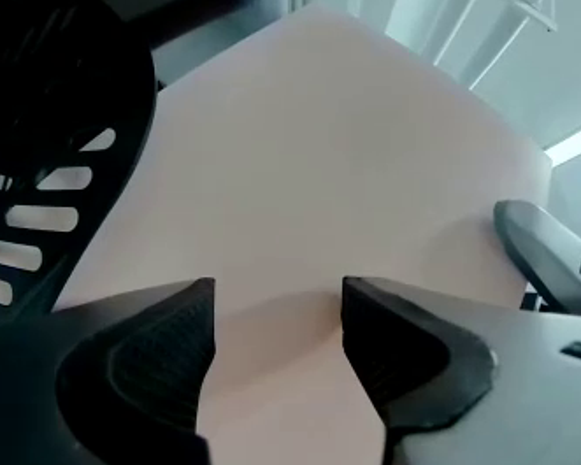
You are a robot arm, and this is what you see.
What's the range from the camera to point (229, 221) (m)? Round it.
0.11 m
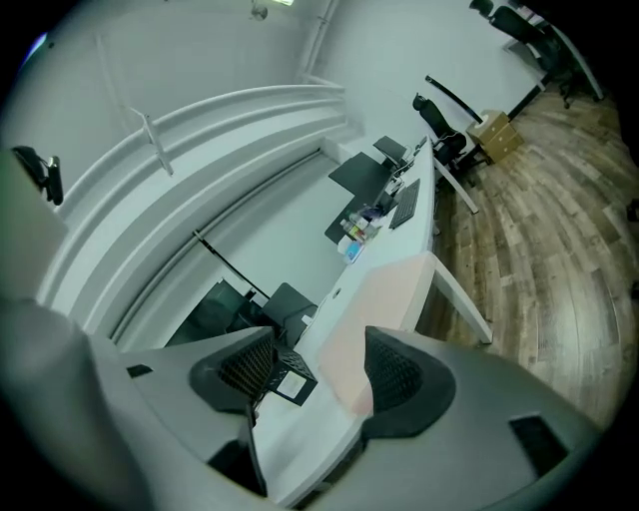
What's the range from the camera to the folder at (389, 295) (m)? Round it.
0.30 m
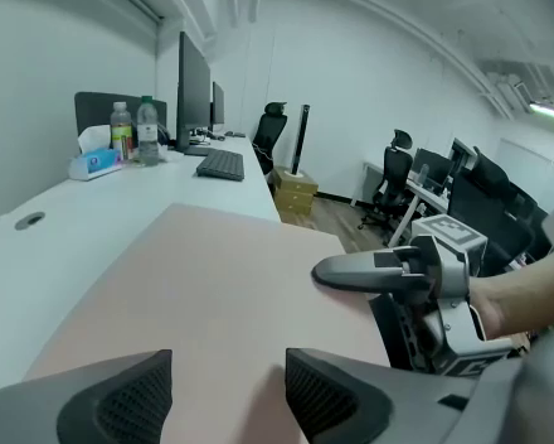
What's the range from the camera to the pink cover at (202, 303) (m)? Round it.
0.12 m
